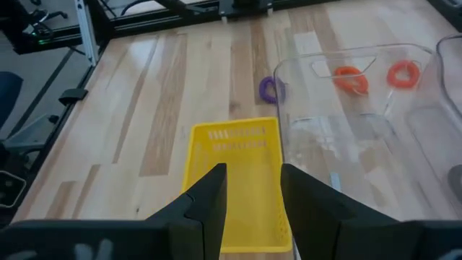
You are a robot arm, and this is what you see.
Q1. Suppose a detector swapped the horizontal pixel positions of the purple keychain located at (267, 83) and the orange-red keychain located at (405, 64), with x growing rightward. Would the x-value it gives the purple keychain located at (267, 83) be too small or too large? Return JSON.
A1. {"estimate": "too large"}

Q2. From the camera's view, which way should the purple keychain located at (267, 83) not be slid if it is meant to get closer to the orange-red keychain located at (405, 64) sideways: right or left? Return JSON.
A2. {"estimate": "left"}

